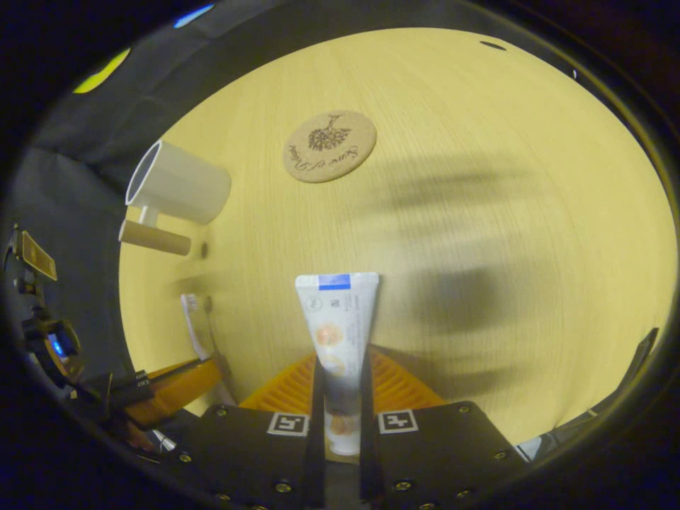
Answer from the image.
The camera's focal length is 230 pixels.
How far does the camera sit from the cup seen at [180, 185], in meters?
Maybe 0.174 m.
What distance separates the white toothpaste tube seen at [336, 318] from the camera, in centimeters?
Estimated at 12.1 cm.
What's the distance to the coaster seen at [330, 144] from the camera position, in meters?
It's about 0.189 m away.
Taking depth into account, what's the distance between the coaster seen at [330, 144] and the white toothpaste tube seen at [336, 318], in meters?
~0.170 m
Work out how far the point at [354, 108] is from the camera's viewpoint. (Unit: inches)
Around 7.6 in.
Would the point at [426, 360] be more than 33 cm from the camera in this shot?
nope
